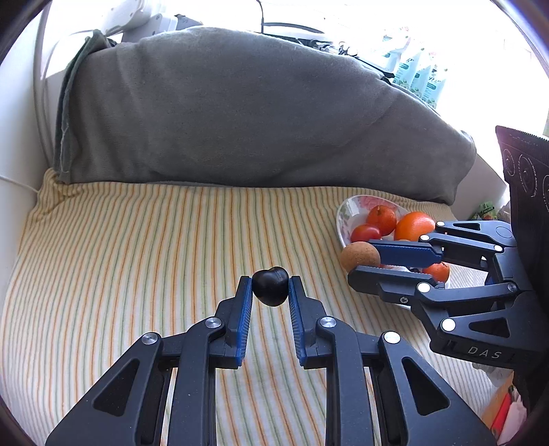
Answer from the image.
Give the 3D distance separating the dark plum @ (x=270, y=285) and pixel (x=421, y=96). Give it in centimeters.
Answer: Somewhere around 60.6 cm.
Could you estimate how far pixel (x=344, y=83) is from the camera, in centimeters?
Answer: Depth: 18.8 cm.
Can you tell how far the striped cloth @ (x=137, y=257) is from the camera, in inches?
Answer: Estimated at 6.7 in.
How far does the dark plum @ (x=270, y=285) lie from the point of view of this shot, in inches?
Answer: Estimated at 4.4 in.
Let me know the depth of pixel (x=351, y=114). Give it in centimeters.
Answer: Pixel (x=351, y=114) sits about 21.9 cm away.
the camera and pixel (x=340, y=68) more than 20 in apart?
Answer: No.
